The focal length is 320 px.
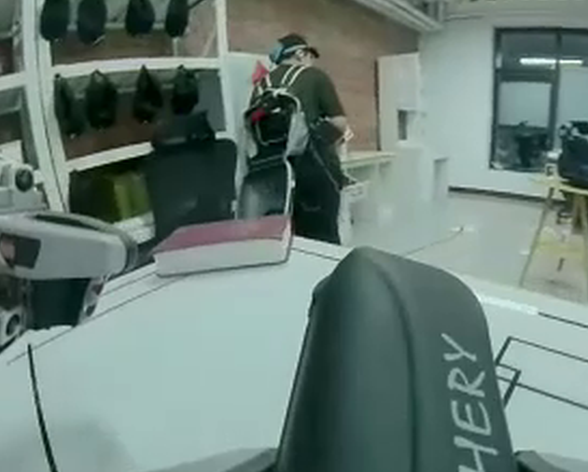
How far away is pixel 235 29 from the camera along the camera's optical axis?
2.628 m

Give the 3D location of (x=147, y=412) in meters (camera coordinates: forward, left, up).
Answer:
(0.272, 0.140, -0.149)

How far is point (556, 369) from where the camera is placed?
20.2 cm

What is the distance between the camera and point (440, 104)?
4722 millimetres

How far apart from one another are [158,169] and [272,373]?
1612mm

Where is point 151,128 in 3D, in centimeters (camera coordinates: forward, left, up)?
(174.8, 75.1, 56.1)

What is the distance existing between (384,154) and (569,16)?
3.397 metres

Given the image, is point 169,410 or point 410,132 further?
point 410,132

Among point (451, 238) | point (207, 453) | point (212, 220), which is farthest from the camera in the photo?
point (451, 238)

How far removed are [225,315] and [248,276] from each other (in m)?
0.109

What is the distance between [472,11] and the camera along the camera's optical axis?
153.42 inches

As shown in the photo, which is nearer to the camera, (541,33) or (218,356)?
(218,356)

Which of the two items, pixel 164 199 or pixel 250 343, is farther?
pixel 164 199

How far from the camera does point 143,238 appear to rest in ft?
5.871

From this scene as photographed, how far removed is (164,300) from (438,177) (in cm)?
452.3

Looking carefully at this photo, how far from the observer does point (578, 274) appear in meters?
1.769

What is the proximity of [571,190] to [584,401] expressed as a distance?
1.770 meters

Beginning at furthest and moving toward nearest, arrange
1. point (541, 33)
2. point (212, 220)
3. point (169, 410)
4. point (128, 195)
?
point (541, 33) > point (128, 195) > point (212, 220) > point (169, 410)

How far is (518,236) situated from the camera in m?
2.667

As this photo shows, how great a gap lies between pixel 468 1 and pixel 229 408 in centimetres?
562.5

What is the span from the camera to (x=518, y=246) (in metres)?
2.426

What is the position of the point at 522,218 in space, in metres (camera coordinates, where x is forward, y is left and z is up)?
(3.200, -2.621, 0.297)

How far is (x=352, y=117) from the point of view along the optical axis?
3.821 metres
